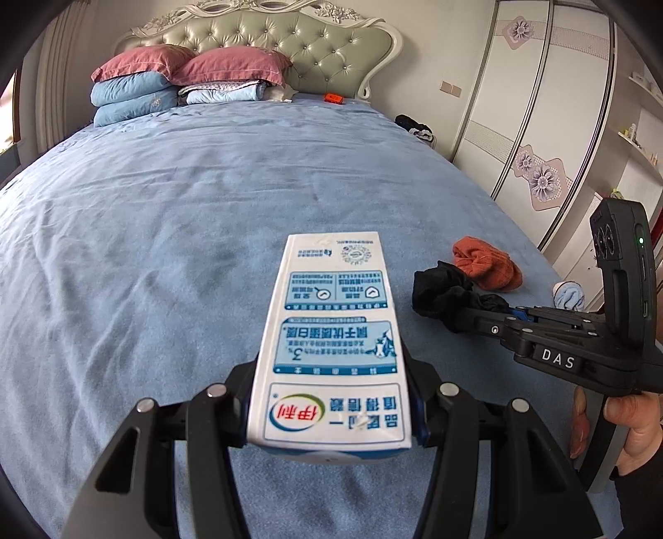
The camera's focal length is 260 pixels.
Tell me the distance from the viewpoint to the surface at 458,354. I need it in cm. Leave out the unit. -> 16.7
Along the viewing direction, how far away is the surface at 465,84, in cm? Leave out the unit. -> 139.9
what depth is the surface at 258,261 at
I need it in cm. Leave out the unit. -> 20.6
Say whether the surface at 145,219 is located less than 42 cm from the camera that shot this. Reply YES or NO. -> YES
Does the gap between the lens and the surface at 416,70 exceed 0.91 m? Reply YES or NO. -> YES
